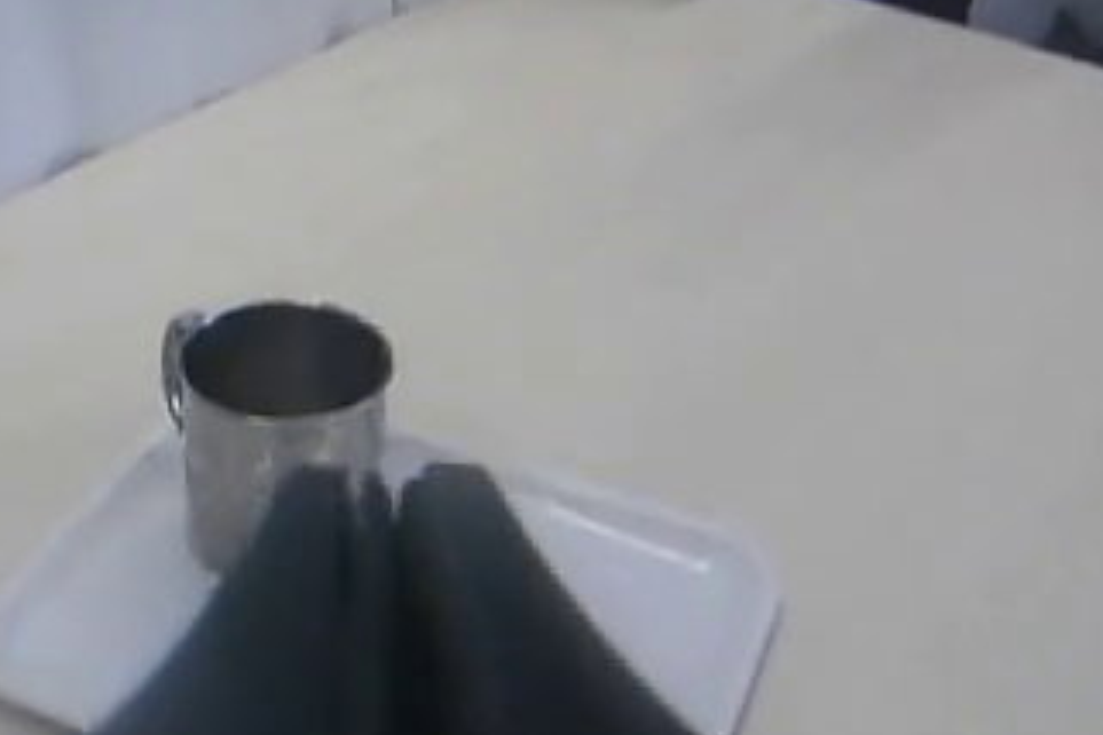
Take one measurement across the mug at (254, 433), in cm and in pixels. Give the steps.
Physical span ≈ 7.6 cm
Edge pixels: (183, 446), (383, 411)
Span in pixels = √((383 − 183)² + (446 − 411)²) = 203 px
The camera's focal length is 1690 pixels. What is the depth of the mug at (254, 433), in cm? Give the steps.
Depth = focal length × physical span ÷ span in pixels = 1690 × 7.6 ÷ 203 = 63.3 cm
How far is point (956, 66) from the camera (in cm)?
103.8
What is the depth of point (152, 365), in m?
0.763
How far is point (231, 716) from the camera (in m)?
0.081
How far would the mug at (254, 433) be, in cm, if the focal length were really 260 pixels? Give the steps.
Depth = focal length × physical span ÷ span in pixels = 260 × 7.6 ÷ 203 = 9.7 cm
